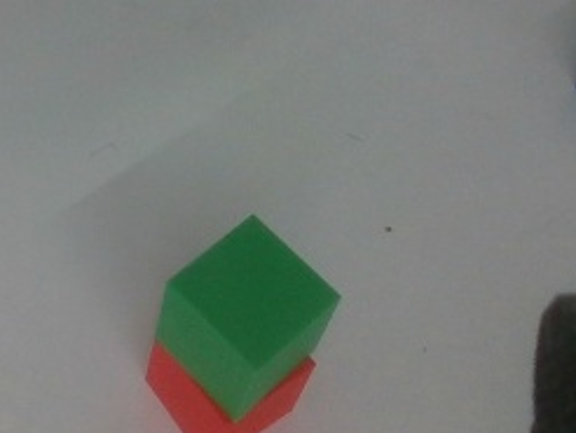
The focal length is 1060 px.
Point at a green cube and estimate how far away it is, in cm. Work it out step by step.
Position in the image: (249, 305)
Endpoints: (186, 367), (300, 260)
Apparent span = √((300 − 186)² + (367 − 260)²) = 156 px
True span ≈ 6.5 cm
Distance = focal length × true span ÷ apparent span = 1060 × 6.5 ÷ 156 = 44.2 cm
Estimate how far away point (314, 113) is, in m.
0.607
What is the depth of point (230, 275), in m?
0.409
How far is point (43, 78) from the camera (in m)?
0.603
